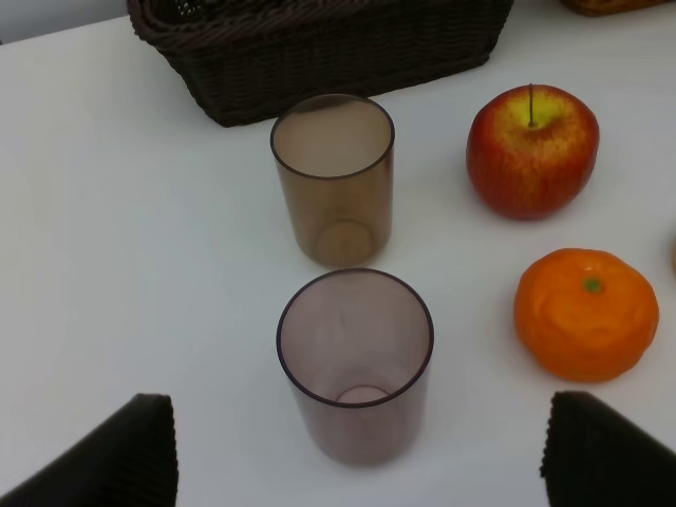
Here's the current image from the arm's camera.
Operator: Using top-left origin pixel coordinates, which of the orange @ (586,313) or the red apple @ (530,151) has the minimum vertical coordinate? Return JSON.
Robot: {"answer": "the red apple"}
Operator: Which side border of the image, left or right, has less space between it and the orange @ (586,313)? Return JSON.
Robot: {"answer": "right"}
